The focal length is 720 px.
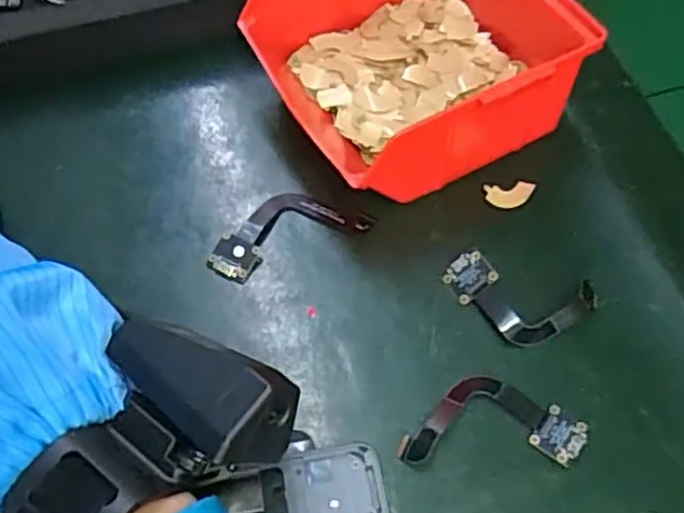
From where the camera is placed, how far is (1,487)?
0.221m

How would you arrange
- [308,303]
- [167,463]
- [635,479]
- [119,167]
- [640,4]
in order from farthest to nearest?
[640,4] > [119,167] > [308,303] > [635,479] > [167,463]

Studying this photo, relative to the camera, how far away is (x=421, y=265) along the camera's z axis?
339mm

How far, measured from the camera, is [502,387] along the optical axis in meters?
0.308

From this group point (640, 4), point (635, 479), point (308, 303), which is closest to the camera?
point (635, 479)

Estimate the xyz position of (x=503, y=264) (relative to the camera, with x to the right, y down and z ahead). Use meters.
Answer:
(0.075, 0.004, 0.334)

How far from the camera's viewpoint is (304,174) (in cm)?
36.4

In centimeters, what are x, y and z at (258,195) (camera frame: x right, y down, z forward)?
(-4.1, -3.0, 35.6)

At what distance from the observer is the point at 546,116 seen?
35.1 centimetres

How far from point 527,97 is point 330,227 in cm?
10.8

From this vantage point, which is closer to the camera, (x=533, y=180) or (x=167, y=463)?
(x=167, y=463)

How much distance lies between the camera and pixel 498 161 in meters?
0.364

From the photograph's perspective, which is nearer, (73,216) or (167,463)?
(167,463)

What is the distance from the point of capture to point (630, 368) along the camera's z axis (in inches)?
12.28

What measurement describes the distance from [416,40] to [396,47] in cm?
1.3

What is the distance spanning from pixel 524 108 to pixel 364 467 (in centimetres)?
17.4

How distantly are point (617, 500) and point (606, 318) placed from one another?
0.260 feet

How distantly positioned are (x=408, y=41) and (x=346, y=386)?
0.633 feet

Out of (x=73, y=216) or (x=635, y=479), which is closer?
(x=635, y=479)

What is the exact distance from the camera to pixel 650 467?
29.2 centimetres

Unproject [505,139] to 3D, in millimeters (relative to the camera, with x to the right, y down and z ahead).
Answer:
(79, -56, 348)

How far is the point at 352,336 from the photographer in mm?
324

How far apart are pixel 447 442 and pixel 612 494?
0.068 meters
